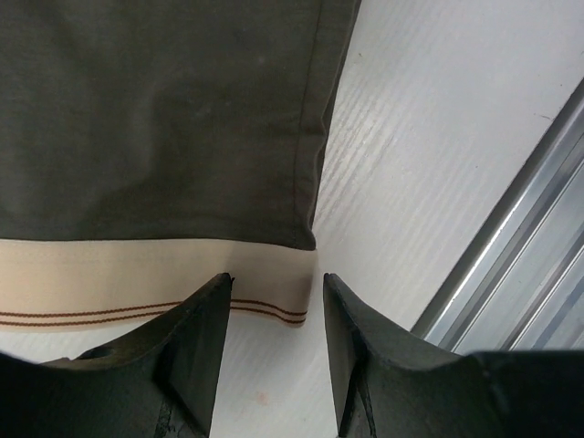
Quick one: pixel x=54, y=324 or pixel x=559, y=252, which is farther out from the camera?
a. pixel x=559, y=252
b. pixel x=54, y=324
a

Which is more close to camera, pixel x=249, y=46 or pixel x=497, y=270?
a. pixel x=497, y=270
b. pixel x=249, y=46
b

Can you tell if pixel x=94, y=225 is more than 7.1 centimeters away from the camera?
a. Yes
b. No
a

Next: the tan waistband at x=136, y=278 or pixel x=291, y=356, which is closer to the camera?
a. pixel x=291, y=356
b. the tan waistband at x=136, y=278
b

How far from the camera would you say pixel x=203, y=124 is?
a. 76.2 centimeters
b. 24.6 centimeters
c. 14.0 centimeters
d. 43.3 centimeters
c

